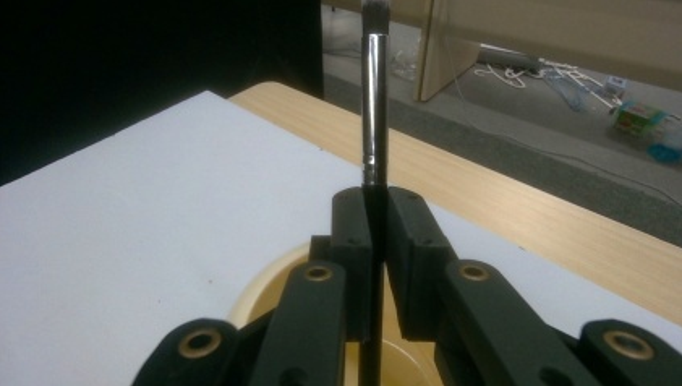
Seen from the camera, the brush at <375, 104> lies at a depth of 90 millimeters.
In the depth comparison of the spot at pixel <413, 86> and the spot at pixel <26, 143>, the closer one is the spot at pixel <26, 143>.
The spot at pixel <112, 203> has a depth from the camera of 305 millimeters.
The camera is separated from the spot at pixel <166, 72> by 936 millimeters.
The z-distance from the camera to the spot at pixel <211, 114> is 404 millimeters.
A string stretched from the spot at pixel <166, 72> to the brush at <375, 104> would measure 1016 millimeters.
